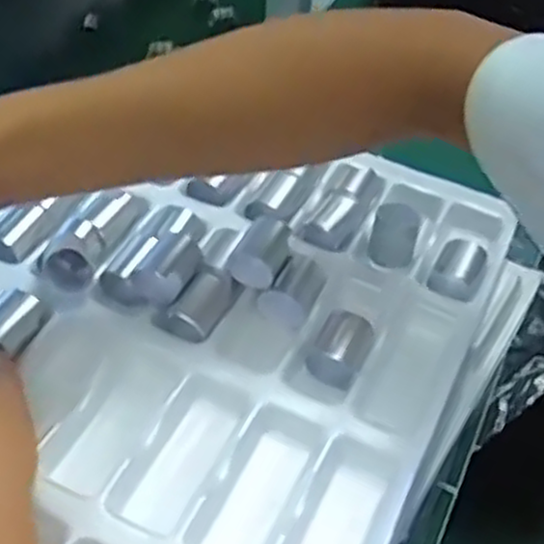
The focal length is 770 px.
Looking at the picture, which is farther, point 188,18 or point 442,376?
point 188,18

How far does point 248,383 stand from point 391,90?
0.176 m

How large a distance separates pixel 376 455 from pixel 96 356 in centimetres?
16.6

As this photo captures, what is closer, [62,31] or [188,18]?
[188,18]

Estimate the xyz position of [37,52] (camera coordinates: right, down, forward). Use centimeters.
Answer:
(-35.9, -33.5, 117.5)

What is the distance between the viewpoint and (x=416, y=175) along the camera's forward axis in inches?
22.10

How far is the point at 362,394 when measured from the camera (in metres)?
0.448

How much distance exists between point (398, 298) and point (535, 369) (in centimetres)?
10.8

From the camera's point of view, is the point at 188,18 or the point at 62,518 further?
the point at 188,18

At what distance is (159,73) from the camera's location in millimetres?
361

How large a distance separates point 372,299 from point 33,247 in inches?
8.49

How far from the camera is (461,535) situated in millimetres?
1102

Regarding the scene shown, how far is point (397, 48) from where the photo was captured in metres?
0.386

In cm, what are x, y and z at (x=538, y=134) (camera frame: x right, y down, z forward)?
(12.2, -6.3, 35.2)

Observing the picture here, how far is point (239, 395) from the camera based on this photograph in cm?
43.0

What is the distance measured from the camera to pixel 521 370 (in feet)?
1.658

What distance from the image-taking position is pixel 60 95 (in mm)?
337

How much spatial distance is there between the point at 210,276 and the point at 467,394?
0.177m

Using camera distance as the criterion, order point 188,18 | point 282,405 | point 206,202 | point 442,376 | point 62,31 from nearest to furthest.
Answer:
point 282,405, point 442,376, point 206,202, point 188,18, point 62,31

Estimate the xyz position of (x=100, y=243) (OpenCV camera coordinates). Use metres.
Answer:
(-0.110, -0.018, 0.494)

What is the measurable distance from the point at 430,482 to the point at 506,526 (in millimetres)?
740

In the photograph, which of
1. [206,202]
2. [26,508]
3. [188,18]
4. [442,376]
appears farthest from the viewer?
[188,18]

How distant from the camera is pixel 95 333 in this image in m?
0.446
